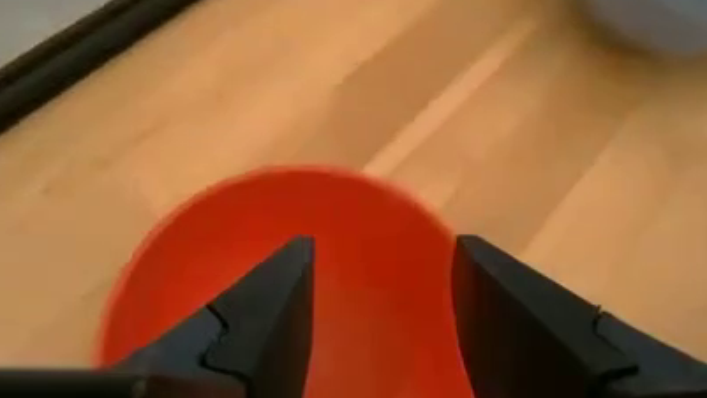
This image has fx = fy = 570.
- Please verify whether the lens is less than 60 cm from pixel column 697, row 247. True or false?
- True
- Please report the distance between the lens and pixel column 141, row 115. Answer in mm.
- Roughly 308 mm
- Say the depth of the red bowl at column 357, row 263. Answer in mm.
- Roughly 274 mm
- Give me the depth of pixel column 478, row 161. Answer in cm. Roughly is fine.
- Roughly 33 cm
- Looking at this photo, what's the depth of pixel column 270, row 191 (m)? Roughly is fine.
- Roughly 0.24 m
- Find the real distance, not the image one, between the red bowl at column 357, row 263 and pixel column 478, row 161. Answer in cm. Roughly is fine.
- Roughly 11 cm
